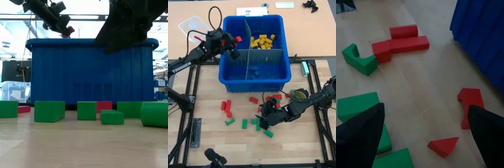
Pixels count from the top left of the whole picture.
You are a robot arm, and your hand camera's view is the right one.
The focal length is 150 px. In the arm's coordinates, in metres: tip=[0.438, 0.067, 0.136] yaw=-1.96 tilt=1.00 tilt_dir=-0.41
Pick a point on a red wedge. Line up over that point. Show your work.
Red wedge: at (444, 145)
Going straight down, the gripper lands at: (417, 153)
Gap right in the image ≈ 0.036 m
Gap up in the image ≈ 0.004 m
Image right, in the arm's axes = (cos(yaw), sin(yaw)) = (cos(-1.96), sin(-1.96)) = (-0.379, -0.925)
Image up, in the arm's axes = (-sin(yaw), cos(yaw)) = (0.925, -0.379)
Move = gap right × image right + gap up × image up = 0.036 × (-0.379, -0.925) + 0.004 × (0.925, -0.379) = (-0.010, -0.035) m
Target = tip + move = (0.438, 0.067) + (-0.010, -0.035) = (0.428, 0.032) m
Distance to move = √((-0.010)² + (-0.035)²) = 0.036 m
Lined up to begin with (within 0.02 m)? 0.036 ≥ 0.02, so no
